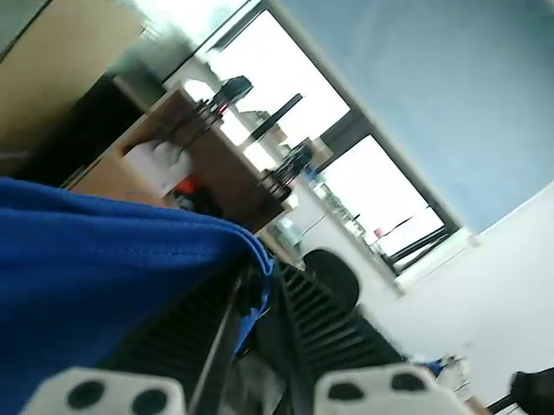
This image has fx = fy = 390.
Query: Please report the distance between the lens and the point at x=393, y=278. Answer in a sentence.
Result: That's 2.71 metres.
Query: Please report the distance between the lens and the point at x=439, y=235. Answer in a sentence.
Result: That's 2.62 metres.
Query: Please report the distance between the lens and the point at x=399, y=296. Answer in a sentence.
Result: That's 2.72 metres.
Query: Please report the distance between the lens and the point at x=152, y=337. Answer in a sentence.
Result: That's 0.09 metres.
